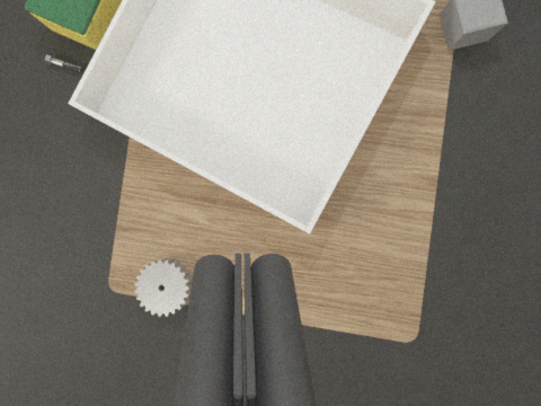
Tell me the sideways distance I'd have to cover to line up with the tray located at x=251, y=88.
Right 1.1 centimeters.

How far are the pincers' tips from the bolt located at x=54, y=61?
Approximately 36.1 centimeters.

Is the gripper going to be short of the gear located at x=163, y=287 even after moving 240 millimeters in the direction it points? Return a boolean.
False

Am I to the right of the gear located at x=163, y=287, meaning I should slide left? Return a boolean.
True

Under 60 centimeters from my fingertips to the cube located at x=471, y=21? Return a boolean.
True

